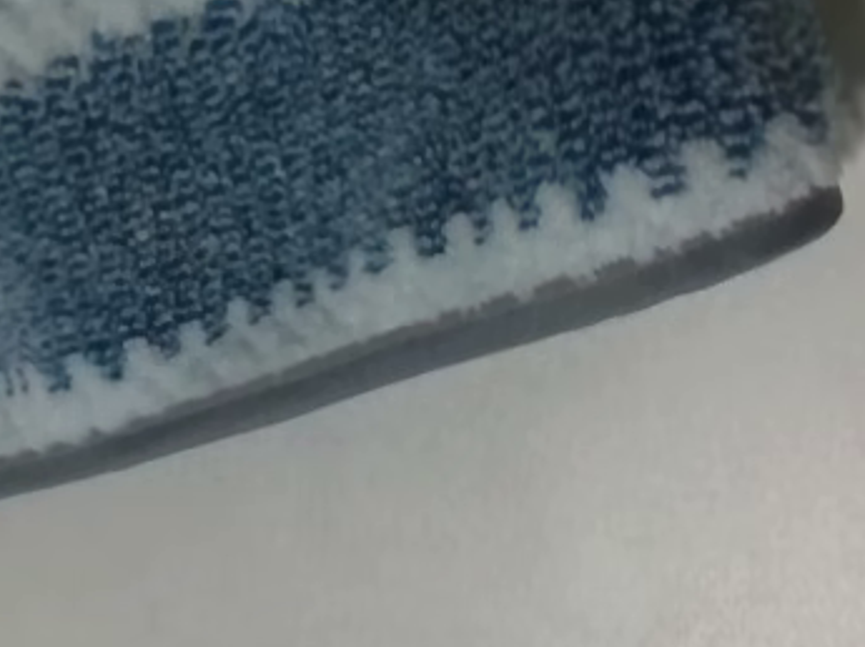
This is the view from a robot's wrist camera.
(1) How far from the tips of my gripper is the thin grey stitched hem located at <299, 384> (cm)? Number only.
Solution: 9.3
